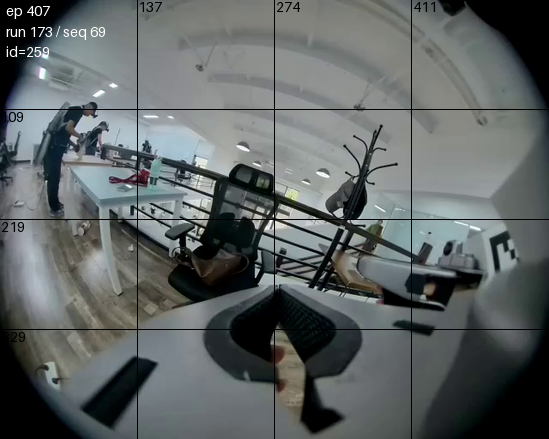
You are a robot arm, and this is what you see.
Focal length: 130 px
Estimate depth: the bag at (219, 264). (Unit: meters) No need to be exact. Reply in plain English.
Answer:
That's 0.7 m.
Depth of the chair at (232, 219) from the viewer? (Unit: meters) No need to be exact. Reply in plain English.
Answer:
1.0 m, roughly.
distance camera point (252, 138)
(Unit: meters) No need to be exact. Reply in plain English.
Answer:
Point (252, 138) sits about 4.7 m away.
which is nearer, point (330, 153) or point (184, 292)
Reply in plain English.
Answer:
That would be point (184, 292).
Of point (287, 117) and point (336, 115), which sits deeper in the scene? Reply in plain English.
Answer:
Point (287, 117), by depth.
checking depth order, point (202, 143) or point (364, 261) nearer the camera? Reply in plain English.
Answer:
Point (364, 261), it seems.
